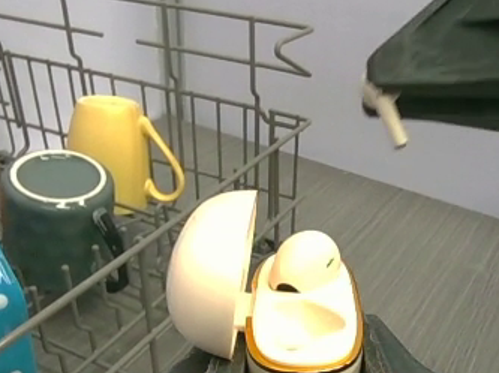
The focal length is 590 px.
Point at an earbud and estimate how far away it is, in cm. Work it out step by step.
Location: (307, 262)
Opposite edges: (274, 262), (340, 262)
Size in pixels = 340 - 274 = 66 px
True size ~ 1.3 cm
Distance = focal length * true size / size in pixels = 590 * 1.3 / 66 = 11.6 cm
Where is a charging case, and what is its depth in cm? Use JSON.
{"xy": [304, 334], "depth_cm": 10.9}
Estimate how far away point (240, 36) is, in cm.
85.8
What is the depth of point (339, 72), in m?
0.806
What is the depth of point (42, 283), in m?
0.474
